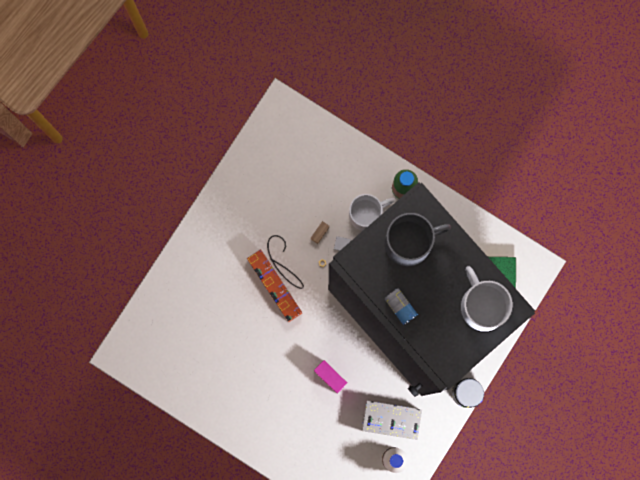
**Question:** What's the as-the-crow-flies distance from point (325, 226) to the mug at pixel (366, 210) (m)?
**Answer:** 0.11

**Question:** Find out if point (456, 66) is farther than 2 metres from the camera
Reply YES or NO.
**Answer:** YES

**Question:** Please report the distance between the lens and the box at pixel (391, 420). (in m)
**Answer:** 3.42

